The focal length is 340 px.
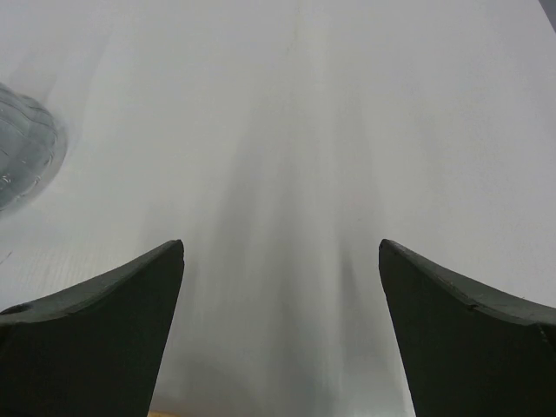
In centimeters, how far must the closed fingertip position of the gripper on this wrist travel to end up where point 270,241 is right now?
7.0

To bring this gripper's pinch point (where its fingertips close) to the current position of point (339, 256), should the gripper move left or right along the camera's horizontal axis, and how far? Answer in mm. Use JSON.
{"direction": "right", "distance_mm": 37}

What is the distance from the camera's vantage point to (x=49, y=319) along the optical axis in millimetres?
69

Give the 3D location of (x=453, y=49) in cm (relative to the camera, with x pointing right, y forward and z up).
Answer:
(14.9, 29.2, 14.0)

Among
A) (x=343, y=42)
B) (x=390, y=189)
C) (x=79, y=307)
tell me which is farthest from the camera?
(x=343, y=42)

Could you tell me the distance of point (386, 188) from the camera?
23.2 centimetres

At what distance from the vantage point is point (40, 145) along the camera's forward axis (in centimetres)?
25.4

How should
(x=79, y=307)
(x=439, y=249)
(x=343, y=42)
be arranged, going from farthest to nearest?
(x=343, y=42) → (x=439, y=249) → (x=79, y=307)

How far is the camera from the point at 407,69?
11.17 inches

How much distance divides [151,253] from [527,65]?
1.066 ft

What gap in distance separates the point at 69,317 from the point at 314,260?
0.506 ft

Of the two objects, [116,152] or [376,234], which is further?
[116,152]

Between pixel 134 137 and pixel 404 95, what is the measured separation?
0.712ft

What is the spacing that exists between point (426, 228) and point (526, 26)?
23.2 centimetres

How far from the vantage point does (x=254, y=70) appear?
29.2 cm

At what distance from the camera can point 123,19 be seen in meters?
0.34

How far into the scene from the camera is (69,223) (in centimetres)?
23.3

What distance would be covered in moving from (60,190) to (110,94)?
0.318ft

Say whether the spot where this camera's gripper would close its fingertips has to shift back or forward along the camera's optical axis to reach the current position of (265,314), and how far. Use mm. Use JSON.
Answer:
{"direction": "forward", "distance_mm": 49}

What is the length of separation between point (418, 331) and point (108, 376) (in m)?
0.09

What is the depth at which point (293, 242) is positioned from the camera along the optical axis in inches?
8.57

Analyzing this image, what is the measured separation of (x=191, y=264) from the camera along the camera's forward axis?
0.704 feet

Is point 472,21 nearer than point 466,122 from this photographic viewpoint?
No

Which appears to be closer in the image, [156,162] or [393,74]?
[156,162]

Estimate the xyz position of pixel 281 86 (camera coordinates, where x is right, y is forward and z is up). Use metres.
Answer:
(0.000, 0.282, 0.103)

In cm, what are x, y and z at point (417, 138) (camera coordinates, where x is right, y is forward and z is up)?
(10.0, 25.0, 5.3)

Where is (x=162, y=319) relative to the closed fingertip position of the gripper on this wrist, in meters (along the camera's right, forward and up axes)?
(-0.043, -0.023, -0.024)
